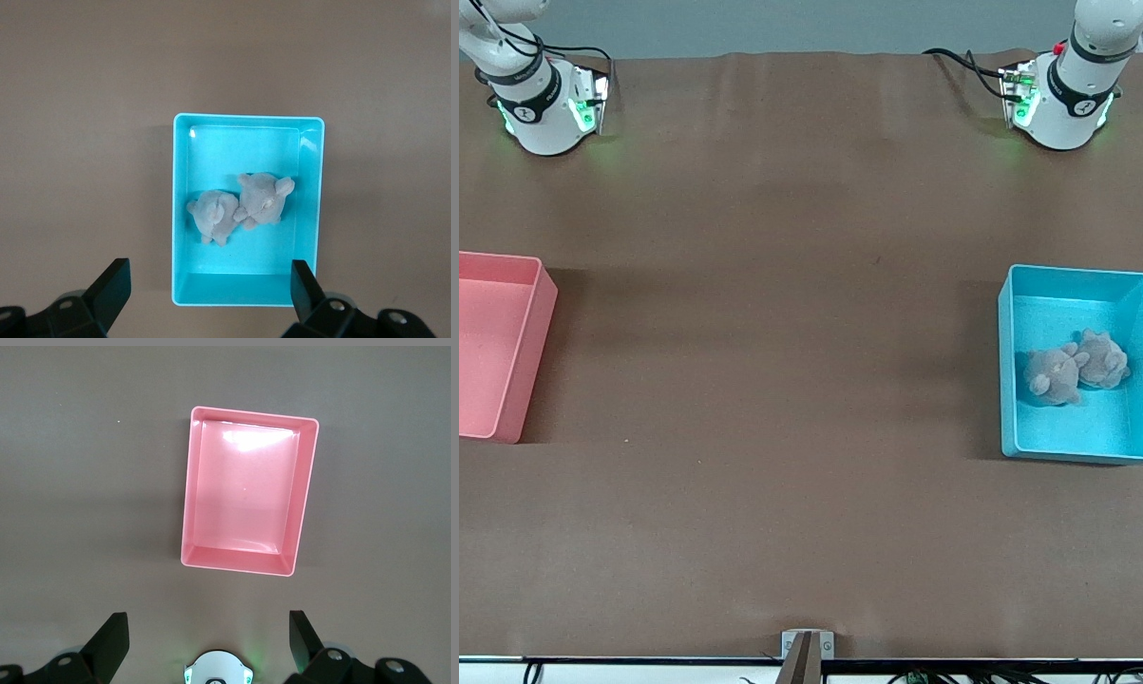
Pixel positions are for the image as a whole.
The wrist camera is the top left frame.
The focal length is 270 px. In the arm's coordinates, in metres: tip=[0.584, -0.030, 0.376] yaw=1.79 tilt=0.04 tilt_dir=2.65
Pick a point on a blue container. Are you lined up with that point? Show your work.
Blue container: pixel (240, 151)
Where the gripper would land: (217, 197)
Gap right in the picture: about 0.048 m
Gap up in the picture: about 0.081 m
Picture right, in the arm's axes = (cos(yaw), sin(yaw)) = (cos(1.79), sin(1.79)) = (-0.217, 0.976)
Picture up, in the arm's axes = (-sin(yaw), cos(yaw)) = (-0.976, -0.217)
Move = gap right * picture right + gap up * picture up = 0.048 * (-0.217, 0.976) + 0.081 * (-0.976, -0.217) = (-0.089, 0.029) m
New position = tip + move = (0.584, -0.030) + (-0.089, 0.029) = (0.495, -0.001) m
Length of the move = sqrt((-0.089)^2 + 0.029^2) = 0.094 m
Lined up (within 0.02 m)? 0.094 >= 0.02, so no
